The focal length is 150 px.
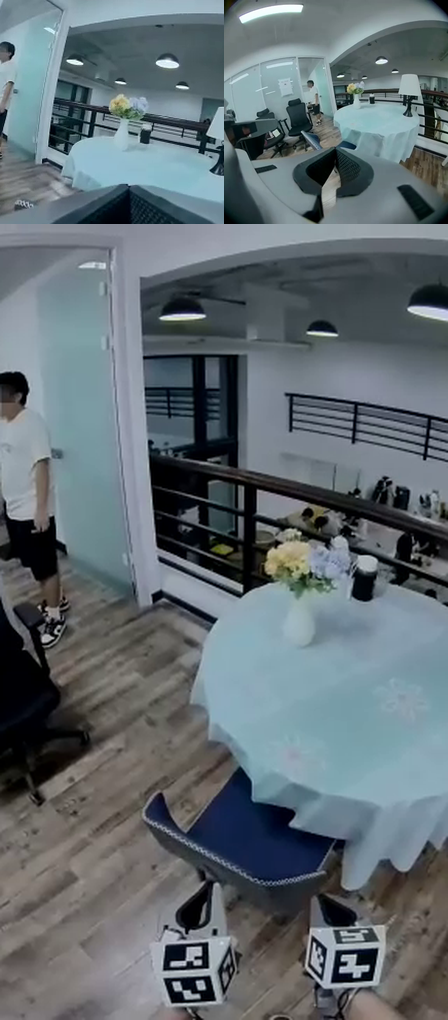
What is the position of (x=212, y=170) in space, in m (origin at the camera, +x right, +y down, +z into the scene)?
(0.550, 0.328, 0.726)

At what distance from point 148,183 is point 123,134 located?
0.425 metres

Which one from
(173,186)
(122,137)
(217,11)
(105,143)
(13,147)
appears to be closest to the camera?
(173,186)

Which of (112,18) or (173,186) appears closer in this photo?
(173,186)

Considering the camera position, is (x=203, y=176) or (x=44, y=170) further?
(x=44, y=170)

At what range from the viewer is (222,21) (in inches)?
51.96

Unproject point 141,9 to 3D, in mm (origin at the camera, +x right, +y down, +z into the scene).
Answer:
(344, -1288, 1708)

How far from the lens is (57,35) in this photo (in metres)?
2.147

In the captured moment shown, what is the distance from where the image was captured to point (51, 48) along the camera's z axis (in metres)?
2.154

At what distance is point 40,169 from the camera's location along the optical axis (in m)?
2.051

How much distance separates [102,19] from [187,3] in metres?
1.156

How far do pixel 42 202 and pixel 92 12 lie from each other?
251.9 cm

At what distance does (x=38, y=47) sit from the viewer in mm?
2315

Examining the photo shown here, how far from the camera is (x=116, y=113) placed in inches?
36.32

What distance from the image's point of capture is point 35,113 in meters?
2.237

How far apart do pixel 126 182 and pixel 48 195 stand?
1341mm

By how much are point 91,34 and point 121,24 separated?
2991mm

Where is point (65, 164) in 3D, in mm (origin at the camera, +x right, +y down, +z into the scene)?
(-240, 268, 760)

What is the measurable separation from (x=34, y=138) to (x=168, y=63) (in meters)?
3.056

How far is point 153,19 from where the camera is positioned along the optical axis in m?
1.690

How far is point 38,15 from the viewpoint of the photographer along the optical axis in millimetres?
2126

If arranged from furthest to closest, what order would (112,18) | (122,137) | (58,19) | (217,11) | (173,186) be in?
(58,19) > (112,18) > (217,11) > (122,137) > (173,186)
